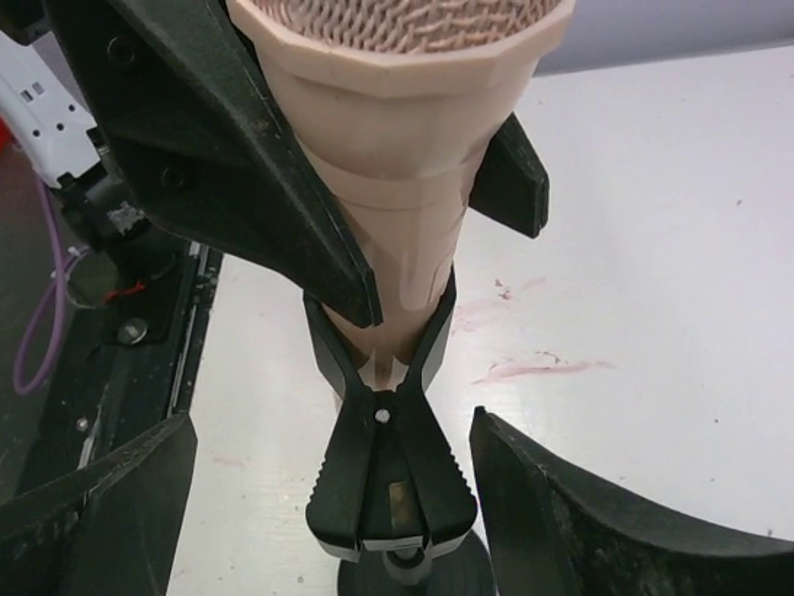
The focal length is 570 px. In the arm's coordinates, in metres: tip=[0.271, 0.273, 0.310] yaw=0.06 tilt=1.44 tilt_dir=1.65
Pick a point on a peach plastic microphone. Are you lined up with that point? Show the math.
Peach plastic microphone: at (396, 90)
Going straight down, the gripper lands at: (339, 443)
Offset right in the image ≈ 0.025 m
Offset up in the image ≈ 0.006 m
Image right, in the arm's axes = (cos(yaw), sin(yaw)) = (cos(0.06), sin(0.06)) = (0.998, 0.060)
Image up, in the arm's axes = (-sin(yaw), cos(yaw)) = (-0.060, 0.998)
Move = offset right × image right + offset up × image up = 0.025 × (0.998, 0.060) + 0.006 × (-0.060, 0.998) = (0.025, 0.007) m
New position = tip + move = (0.271, 0.273) + (0.025, 0.007) = (0.296, 0.280) m
Length of the move = √(0.025² + 0.007²) = 0.026 m
Lined up (within 0.02 m)? 0.026 ≥ 0.02, so no
